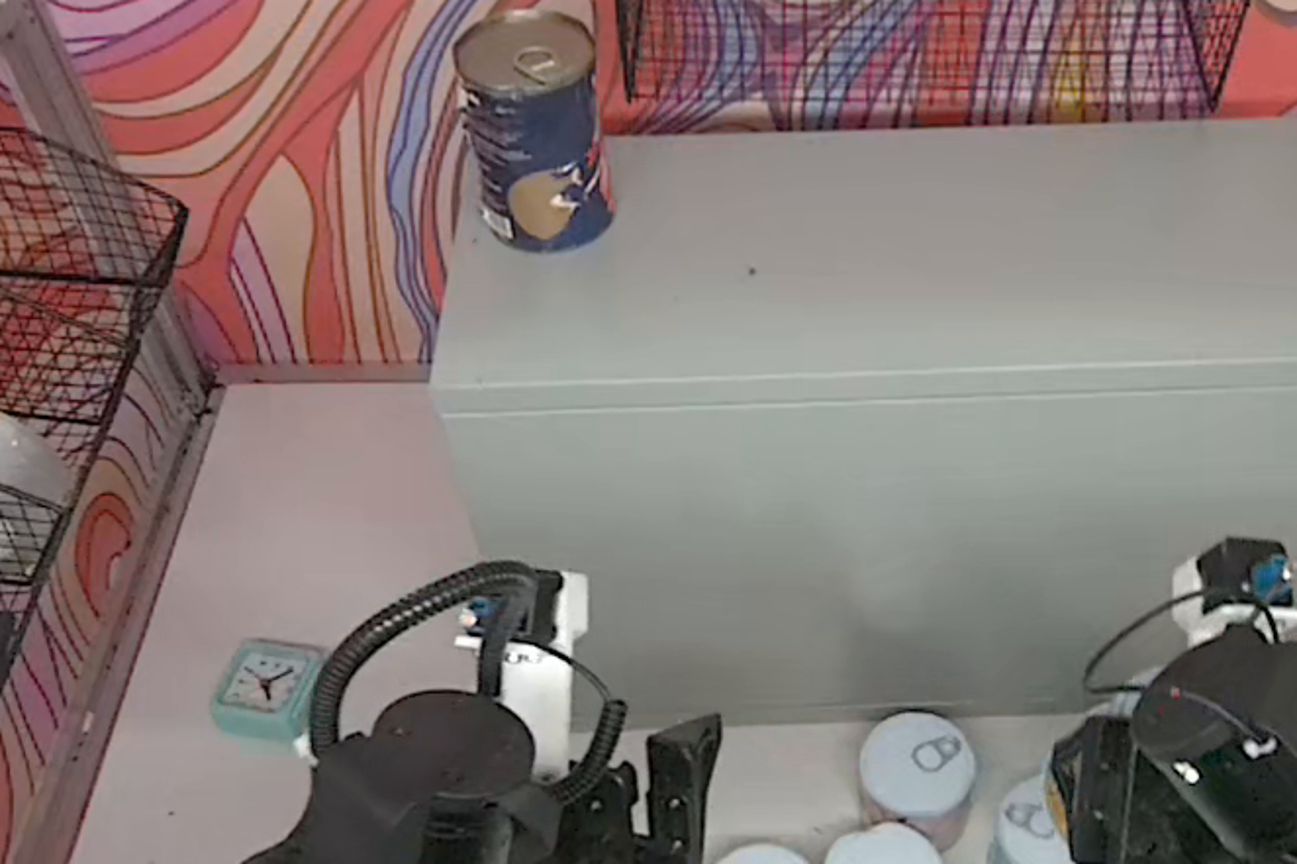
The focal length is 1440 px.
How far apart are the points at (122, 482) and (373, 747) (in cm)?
80.3
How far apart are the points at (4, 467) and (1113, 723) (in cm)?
57.2
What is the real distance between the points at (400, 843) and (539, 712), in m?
0.123
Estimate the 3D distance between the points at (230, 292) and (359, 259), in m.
0.119
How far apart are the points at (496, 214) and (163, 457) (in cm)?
59.1
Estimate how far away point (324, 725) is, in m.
0.481
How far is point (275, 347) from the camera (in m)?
1.252
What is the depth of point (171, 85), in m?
1.055
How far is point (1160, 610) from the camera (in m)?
0.560
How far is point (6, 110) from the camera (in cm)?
101.0
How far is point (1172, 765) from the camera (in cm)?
49.7
